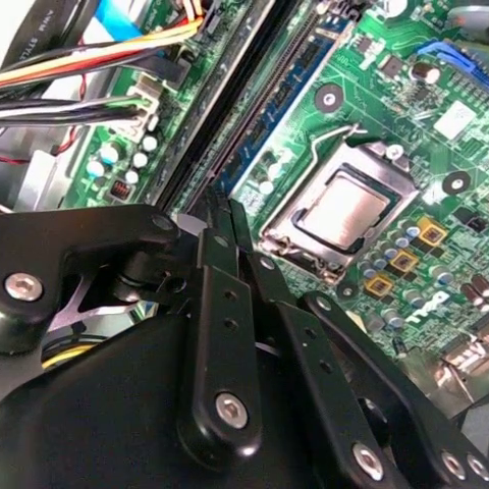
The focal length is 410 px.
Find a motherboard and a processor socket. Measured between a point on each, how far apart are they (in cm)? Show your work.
Motherboard: pixel (362, 147), depth ≈ 17.4 cm
Processor socket: pixel (336, 211), depth ≈ 18.9 cm
Offset in the image plane ≈ 2.7 cm
Depth offset = 18.9 - 17.4 = 1.5 cm
Distance = √(offset in the image plane² + depth offset²) = √(2.7² + 1.5²) = 3.1 cm
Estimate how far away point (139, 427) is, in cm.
6.3
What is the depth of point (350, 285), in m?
0.218
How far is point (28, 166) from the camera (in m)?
0.203
